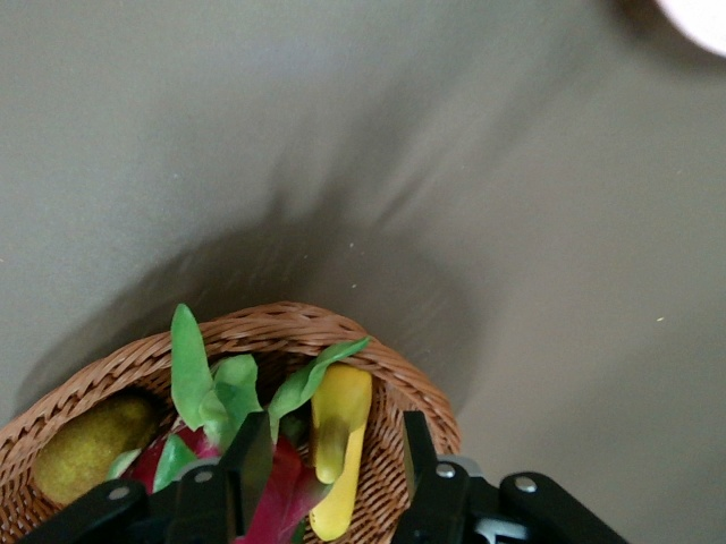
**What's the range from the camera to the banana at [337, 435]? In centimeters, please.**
The camera is separated from the banana at [337, 435] by 20.3 cm.

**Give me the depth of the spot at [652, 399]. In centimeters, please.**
The camera's distance to the spot at [652, 399] comes out to 37.4 cm.

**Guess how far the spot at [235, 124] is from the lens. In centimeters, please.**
The camera's distance to the spot at [235, 124] comes out to 22.8 cm.

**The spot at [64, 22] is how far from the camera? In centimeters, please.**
In camera coordinates, the spot at [64, 22] has a depth of 19.8 cm.

